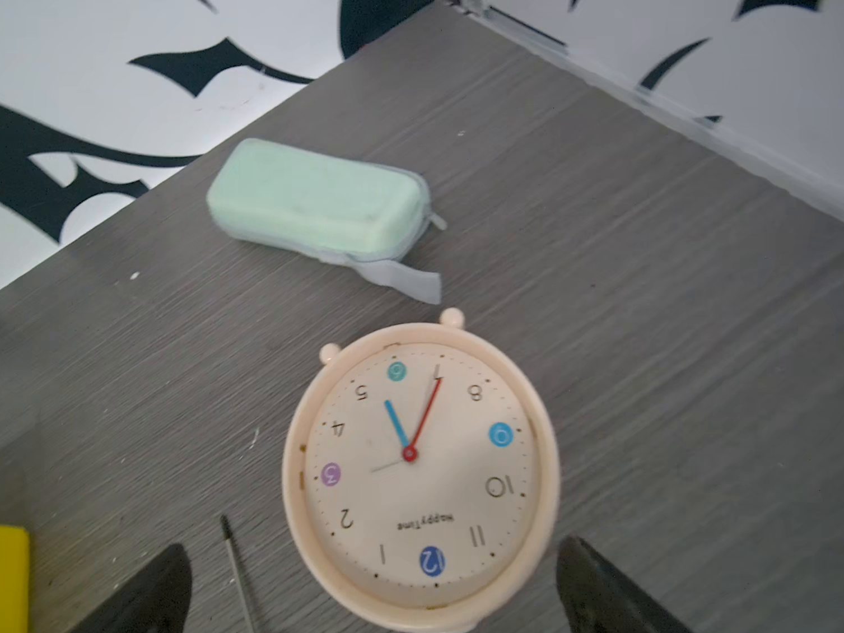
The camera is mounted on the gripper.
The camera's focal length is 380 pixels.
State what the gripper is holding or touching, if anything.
Nothing

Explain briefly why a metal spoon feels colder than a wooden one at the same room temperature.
Metal conducts heat away from your hand faster than wood does.

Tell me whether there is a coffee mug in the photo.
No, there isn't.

The cream clock at pixel (x=420, y=465) less wide than 50 mm?
no

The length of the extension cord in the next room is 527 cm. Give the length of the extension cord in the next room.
The extension cord in the next room is 527 cm long.

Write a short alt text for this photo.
A round clock and a mint-green zippered case rest on a dark wood-grain surface beside black-and-white patterned panels.

